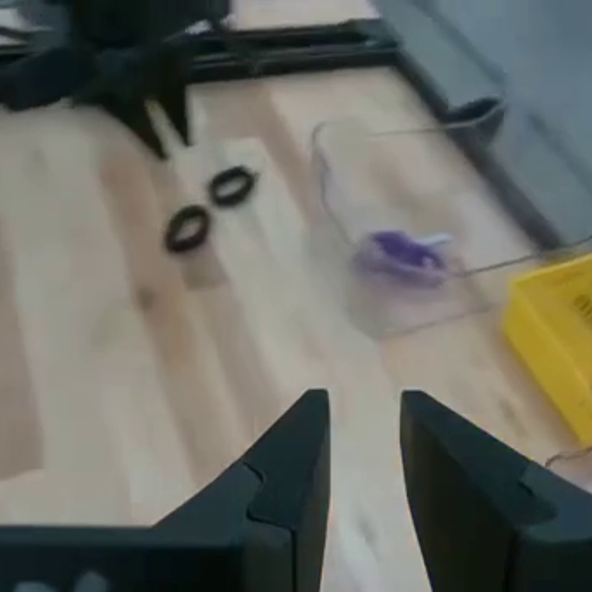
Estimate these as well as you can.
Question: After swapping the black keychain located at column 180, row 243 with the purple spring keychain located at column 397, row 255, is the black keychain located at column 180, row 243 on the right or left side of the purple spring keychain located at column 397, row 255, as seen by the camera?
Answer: right

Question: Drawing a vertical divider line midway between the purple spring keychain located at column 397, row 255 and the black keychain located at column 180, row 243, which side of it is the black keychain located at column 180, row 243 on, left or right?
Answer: left

